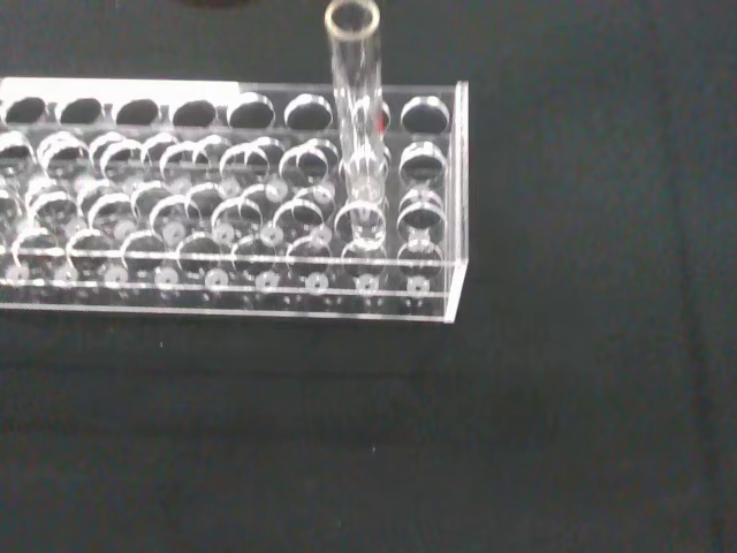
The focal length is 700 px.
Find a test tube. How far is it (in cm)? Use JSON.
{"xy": [351, 20], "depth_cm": 21.1}
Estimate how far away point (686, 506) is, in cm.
29.7
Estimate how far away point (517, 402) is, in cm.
31.4
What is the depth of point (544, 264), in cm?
33.9
